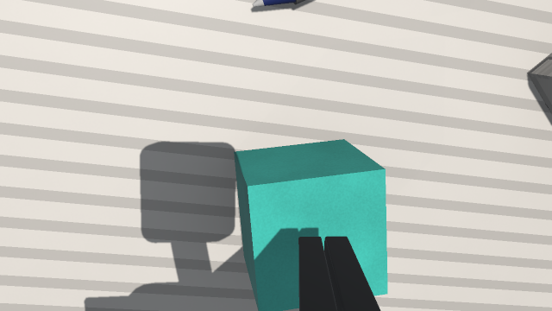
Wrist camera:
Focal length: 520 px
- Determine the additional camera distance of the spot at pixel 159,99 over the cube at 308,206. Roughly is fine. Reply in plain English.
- Taking the cube at 308,206 as the reference, the spot at pixel 159,99 is farther away by 3cm.
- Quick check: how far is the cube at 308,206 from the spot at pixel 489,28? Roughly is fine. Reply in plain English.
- The segment joining the cube at 308,206 and the spot at pixel 489,28 has a length of 12cm.
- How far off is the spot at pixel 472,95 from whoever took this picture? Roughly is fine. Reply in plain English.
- Seen from the camera, the spot at pixel 472,95 lies at a depth of 24cm.
